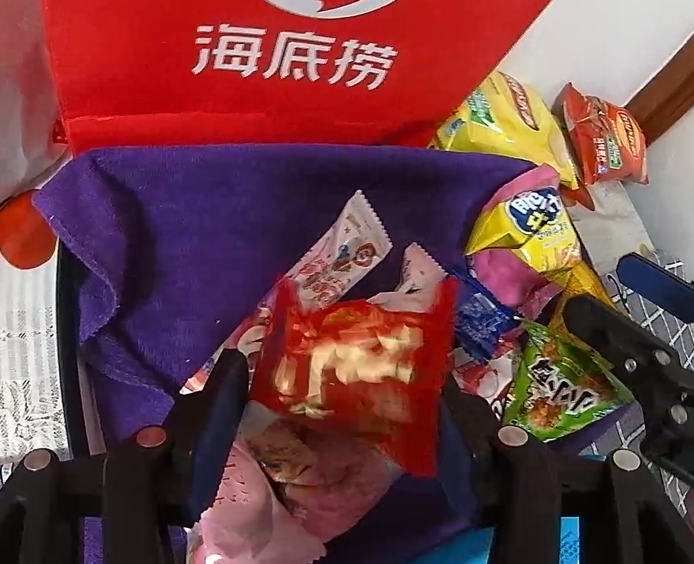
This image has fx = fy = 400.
1. Point to the purple cloth.
(x=206, y=220)
2. How far back from the lens is point (x=62, y=479)? A rough figure will do. Spell it out.
sixty-one millimetres
3. Note to self: check how much farther point (x=620, y=139) is from the camera than point (x=496, y=500). A rough figure will do. Spell it out.
three hundred forty-five millimetres
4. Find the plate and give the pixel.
not in view
